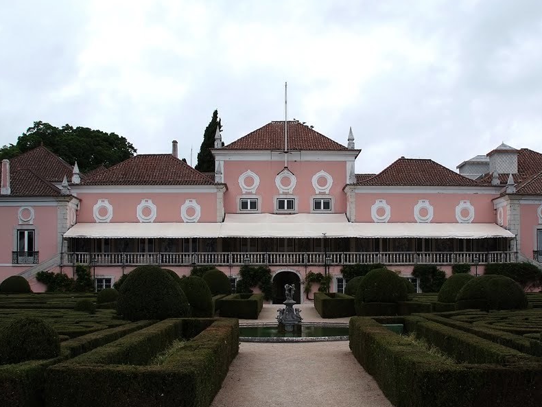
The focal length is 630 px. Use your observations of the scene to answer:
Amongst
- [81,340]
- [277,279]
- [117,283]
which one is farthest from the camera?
[277,279]

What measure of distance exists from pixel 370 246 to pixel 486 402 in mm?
25957

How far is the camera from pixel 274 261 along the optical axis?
29.8m

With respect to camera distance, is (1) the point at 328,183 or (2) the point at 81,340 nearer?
(2) the point at 81,340

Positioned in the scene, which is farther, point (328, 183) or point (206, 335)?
point (328, 183)

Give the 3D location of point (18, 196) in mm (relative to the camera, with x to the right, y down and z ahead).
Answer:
(-12312, -330, 31189)

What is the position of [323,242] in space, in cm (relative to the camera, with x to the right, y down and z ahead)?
(265, 197, 3184)

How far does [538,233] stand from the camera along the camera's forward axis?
31.5 metres

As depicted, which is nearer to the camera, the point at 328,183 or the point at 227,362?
the point at 227,362

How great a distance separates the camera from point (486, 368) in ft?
21.7

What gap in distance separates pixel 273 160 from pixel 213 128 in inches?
491

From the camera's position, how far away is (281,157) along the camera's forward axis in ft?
112

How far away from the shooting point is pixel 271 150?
34.0 metres

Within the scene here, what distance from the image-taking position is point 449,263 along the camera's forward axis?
30314mm

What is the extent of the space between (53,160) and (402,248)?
20.2 meters

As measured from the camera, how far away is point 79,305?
16.5 m

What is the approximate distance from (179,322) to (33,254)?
21.3 meters

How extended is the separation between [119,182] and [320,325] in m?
17.9

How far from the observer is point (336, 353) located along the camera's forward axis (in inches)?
501

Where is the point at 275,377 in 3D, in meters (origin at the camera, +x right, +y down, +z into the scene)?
(0.07, 2.85, 10.31)

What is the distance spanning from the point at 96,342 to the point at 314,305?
17798 mm

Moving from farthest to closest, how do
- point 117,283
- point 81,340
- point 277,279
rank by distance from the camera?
point 277,279 > point 117,283 > point 81,340

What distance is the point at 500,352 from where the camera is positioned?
768 cm
